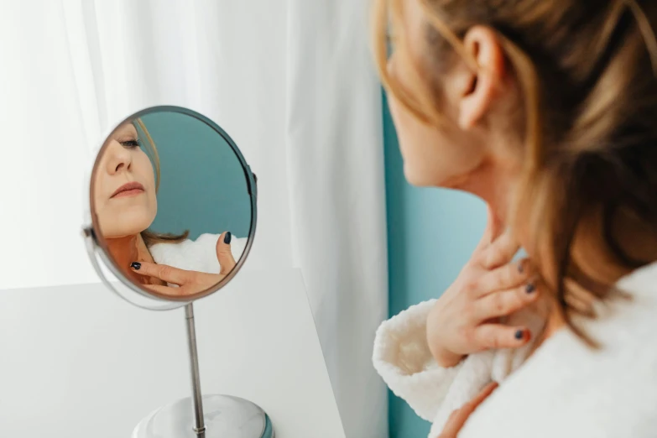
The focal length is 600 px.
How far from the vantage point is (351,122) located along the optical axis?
1.01 metres

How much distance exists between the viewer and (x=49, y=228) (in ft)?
3.63

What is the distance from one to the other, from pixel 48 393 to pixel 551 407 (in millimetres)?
576

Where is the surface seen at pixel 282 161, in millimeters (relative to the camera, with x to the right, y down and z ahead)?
(-82, -102, 1062)

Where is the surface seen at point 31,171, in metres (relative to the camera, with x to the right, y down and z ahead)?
(-0.53, -0.08, 1.07)

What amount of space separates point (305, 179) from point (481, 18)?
27.7 inches

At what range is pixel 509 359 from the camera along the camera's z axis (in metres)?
0.44

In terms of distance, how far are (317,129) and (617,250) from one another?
69 centimetres

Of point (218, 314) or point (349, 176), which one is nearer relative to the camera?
point (218, 314)

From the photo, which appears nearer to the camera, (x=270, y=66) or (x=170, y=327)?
(x=170, y=327)

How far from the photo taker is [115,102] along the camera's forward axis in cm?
103

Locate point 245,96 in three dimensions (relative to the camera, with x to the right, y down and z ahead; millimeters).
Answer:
(-141, -207, 1017)

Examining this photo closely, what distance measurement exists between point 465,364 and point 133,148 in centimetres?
34

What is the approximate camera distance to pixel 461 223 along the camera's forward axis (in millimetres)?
735

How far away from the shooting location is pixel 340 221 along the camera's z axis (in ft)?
3.48

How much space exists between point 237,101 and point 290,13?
0.18 m

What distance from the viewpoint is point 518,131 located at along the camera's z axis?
0.35m

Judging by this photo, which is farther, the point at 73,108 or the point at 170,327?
the point at 73,108

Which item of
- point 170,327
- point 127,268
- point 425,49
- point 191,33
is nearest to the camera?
point 425,49

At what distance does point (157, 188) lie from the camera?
1.83 feet

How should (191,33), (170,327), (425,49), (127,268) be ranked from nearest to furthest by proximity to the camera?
1. (425,49)
2. (127,268)
3. (170,327)
4. (191,33)

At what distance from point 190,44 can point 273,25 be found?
145 millimetres

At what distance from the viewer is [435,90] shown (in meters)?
0.37
